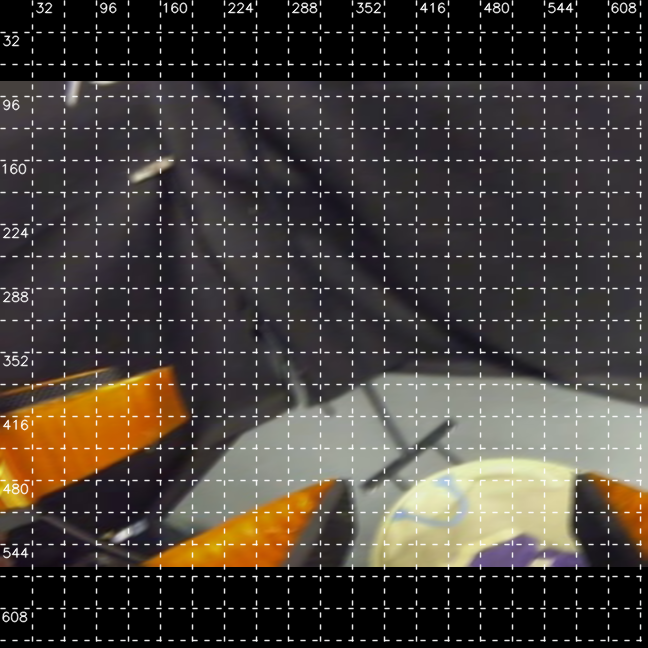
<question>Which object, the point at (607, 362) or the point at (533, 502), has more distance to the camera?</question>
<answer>The point at (607, 362).</answer>
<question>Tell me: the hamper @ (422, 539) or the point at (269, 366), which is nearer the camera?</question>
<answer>The hamper @ (422, 539).</answer>
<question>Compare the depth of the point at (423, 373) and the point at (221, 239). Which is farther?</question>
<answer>The point at (423, 373).</answer>
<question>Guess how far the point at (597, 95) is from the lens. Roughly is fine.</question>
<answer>Roughly 488 mm.</answer>
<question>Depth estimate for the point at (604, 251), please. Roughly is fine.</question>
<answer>Roughly 686 mm.</answer>
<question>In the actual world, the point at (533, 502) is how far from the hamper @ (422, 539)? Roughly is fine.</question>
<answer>Roughly 183 mm.</answer>
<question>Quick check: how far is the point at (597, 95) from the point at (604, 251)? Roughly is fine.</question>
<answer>Roughly 328 mm.</answer>
